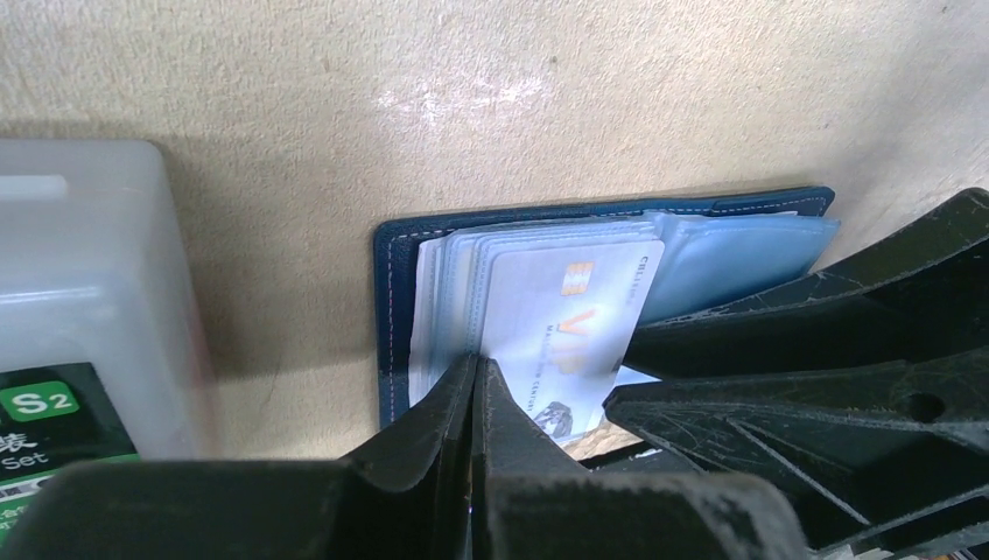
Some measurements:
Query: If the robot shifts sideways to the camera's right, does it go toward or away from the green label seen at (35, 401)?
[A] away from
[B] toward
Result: A
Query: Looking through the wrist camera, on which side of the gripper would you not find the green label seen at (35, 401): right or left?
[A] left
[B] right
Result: B
